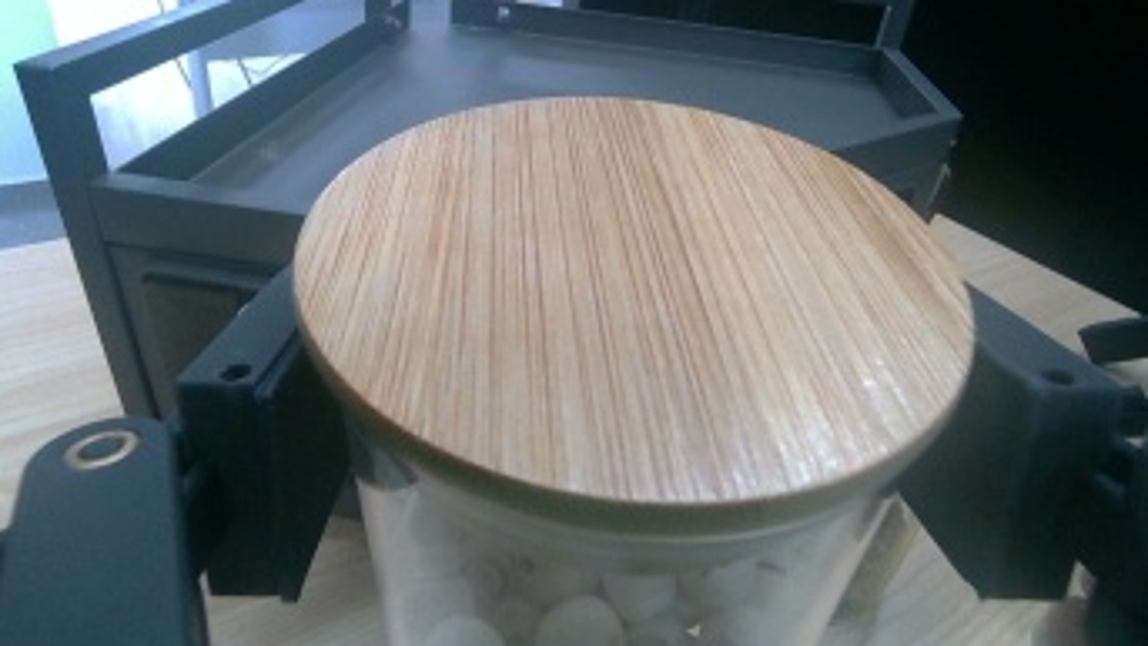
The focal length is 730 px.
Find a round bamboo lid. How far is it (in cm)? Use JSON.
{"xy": [637, 319], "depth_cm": 5.7}
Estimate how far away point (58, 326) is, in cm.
37.1
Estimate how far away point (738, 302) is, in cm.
6.0
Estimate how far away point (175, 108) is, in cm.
205.1
